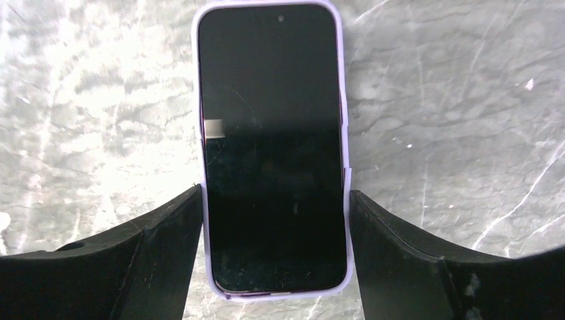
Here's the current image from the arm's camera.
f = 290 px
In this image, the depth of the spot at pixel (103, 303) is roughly 6.7 cm.
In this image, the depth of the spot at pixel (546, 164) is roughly 19.2 cm.
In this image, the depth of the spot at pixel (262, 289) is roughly 14.6 cm.
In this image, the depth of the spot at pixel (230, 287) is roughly 14.6 cm.
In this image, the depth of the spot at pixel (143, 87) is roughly 16.4 cm.
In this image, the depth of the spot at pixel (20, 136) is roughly 16.9 cm.
